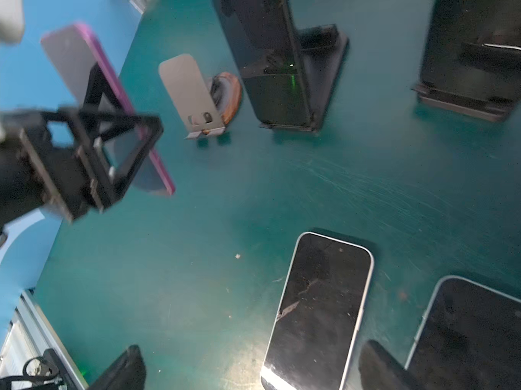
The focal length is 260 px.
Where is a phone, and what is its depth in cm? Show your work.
Pixel: (330, 272)
Endpoints: (275, 320), (354, 341)
Apparent size = √((354 - 275)² + (341 - 320)²) = 82 px
True size ≈ 7.2 cm
Distance from the camera = focal length × true size / apparent size = 260 × 7.2 / 82 = 22.8 cm
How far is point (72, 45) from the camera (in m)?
0.191
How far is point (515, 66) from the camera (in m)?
0.173
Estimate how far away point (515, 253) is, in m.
0.178
